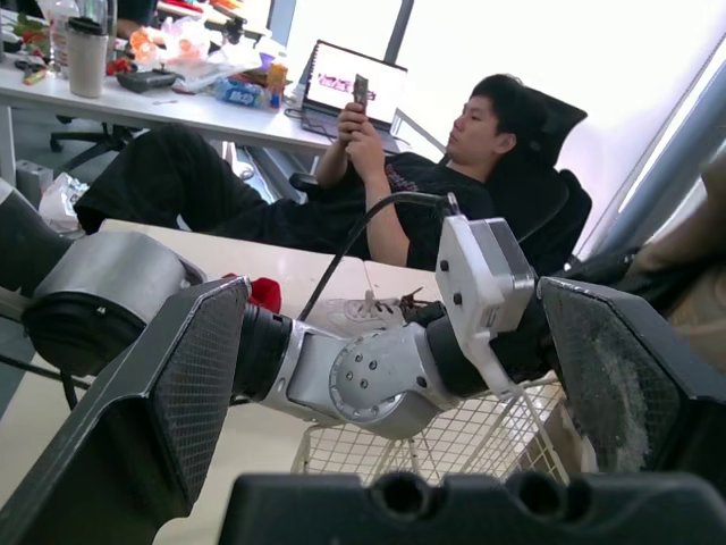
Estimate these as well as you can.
<question>Which has the larger depth value, the spot at 441,400 or the spot at 163,159?</question>
<answer>the spot at 163,159</answer>
<question>Can you estimate how far the spot at 477,125 is from the spot at 631,74?</question>
<answer>15.2 in</answer>
<question>Is it the case that the spot at 33,83 is closer to the camera than the spot at 36,259?</question>
<answer>nope</answer>
<question>Which is at less depth: the spot at 437,355 or the spot at 477,125?</question>
<answer>the spot at 437,355</answer>
<question>What is the distance between the camera and the spot at 631,74?</question>
<answer>40.9 in</answer>
<question>How long would a straight line from the spot at 33,83 to the spot at 441,400 be?</question>
<answer>46.8 in</answer>
